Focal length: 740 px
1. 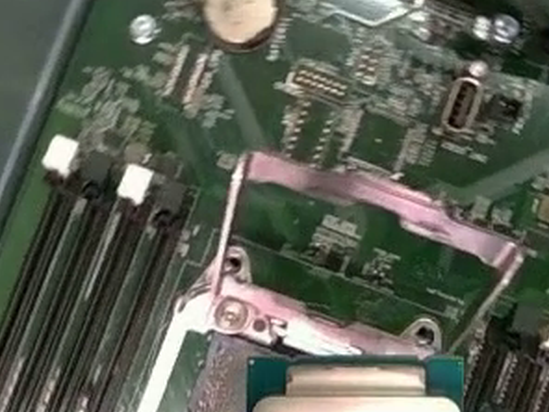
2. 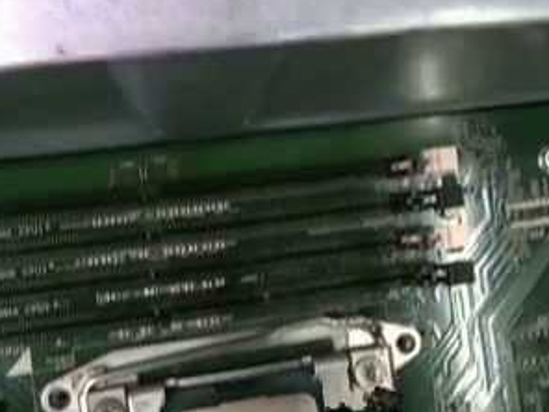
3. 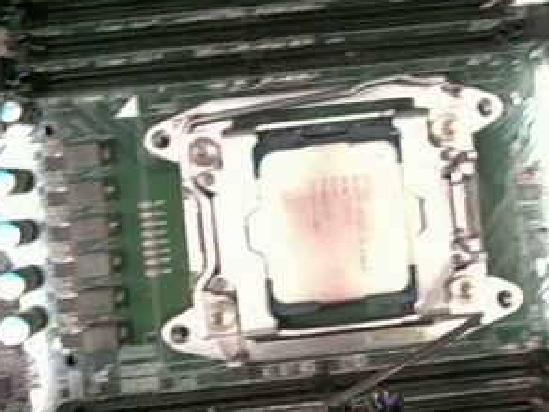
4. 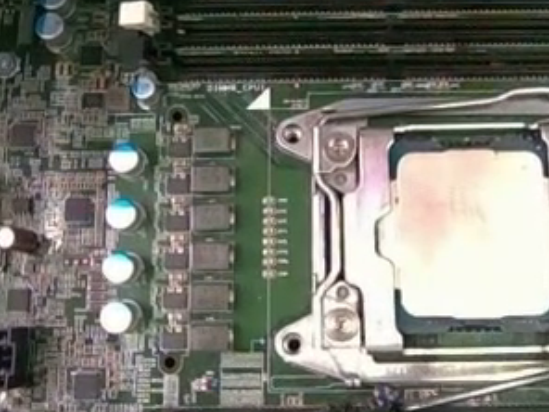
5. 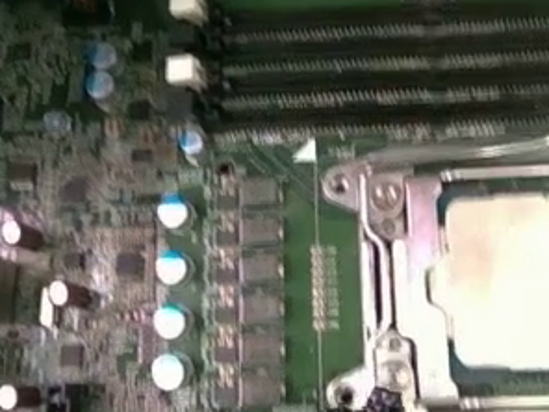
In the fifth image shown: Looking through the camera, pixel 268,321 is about 0.196m away.
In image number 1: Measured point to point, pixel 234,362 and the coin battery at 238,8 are 0.096m apart.
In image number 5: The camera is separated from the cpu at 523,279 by 0.187m.
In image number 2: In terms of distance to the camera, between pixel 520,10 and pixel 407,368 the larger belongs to pixel 407,368.
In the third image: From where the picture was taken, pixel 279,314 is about 0.214m away.
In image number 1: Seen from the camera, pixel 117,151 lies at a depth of 0.207m.
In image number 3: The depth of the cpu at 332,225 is 0.208m.
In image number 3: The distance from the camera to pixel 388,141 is 0.207m.
